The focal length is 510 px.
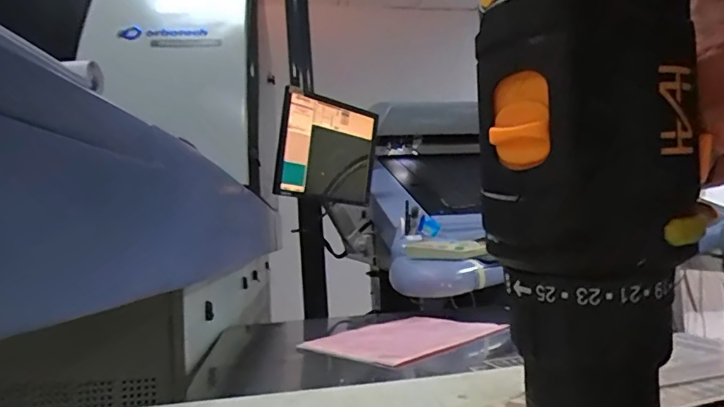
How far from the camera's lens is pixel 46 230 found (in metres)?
0.687

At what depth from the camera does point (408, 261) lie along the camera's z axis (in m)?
1.219

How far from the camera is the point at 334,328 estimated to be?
142.9cm

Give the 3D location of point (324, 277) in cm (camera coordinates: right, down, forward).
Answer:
(-16.3, 31.8, 220.8)

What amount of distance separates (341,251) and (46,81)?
1439mm

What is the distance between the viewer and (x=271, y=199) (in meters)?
1.831

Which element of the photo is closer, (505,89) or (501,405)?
(505,89)

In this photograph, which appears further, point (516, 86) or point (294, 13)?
point (294, 13)

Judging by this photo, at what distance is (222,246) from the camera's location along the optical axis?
1.255 m

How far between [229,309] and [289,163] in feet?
1.404

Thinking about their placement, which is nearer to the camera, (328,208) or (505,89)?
(505,89)

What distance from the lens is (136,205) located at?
2.662ft

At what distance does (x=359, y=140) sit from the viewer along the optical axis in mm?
1632

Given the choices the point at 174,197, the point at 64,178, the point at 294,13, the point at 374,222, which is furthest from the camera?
the point at 294,13

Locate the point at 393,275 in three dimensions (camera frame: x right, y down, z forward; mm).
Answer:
(75, 172, 1221)

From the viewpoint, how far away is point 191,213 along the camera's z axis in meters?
1.053

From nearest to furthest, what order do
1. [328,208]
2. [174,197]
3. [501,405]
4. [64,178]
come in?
1. [501,405]
2. [64,178]
3. [174,197]
4. [328,208]

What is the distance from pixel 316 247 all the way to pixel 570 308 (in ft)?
6.911

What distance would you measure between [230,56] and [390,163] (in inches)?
43.51

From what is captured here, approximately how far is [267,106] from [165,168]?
125.6cm

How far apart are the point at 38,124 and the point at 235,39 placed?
76.6cm

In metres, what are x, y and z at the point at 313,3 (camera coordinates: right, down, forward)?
(-0.237, -0.982, 2.515)

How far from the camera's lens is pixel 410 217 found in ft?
4.440
